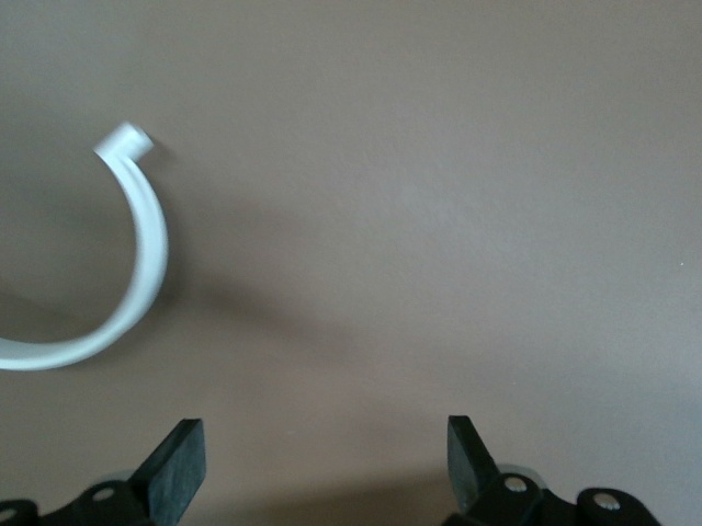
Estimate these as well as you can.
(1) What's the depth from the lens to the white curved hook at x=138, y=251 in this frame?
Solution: about 27.5 cm
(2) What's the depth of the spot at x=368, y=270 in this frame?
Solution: about 29.8 cm
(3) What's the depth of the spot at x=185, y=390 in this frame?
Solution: about 29.5 cm
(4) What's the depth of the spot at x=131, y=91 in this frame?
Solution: about 25.9 cm
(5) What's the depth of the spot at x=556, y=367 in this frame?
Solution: about 33.1 cm
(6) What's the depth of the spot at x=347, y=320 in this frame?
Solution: about 30.2 cm
